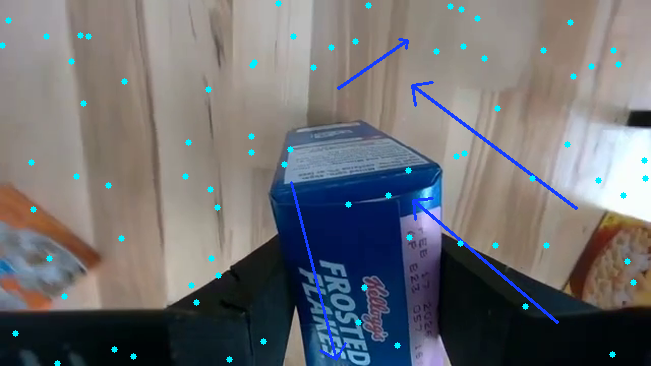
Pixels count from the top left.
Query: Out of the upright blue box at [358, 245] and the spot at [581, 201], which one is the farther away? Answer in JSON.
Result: {"value": "spot at [581, 201]"}
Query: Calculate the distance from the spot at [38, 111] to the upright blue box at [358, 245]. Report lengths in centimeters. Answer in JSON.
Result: {"value_cm": 21.6}
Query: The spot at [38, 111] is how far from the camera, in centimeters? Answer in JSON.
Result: {"value_cm": 18.9}
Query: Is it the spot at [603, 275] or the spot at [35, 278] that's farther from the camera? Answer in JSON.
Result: {"value": "spot at [603, 275]"}
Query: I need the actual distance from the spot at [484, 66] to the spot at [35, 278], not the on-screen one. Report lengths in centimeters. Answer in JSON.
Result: {"value_cm": 27.7}
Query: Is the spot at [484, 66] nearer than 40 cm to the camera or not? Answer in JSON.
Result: {"value": true}
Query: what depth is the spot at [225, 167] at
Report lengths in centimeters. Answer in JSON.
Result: {"value_cm": 20.4}
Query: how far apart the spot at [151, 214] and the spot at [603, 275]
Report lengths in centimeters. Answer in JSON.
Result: {"value_cm": 29.7}
